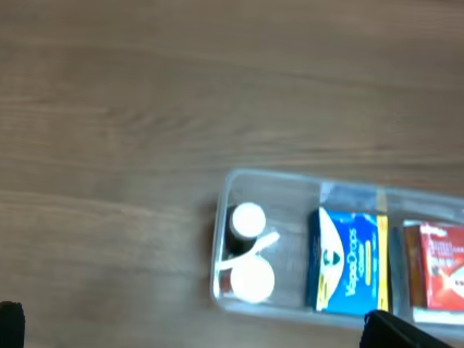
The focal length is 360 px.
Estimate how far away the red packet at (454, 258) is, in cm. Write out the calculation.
Physical span ≈ 8.4 cm
Endpoints: (451, 226), (460, 311)
Apparent span = √((460 − 451)² + (311 − 226)²) = 85 px
Depth = focal length × physical span ÷ apparent span = 360 × 8.4 ÷ 85 = 35.6 cm
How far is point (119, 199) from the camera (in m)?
0.420
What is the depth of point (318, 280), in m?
0.378
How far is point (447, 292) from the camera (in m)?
0.345
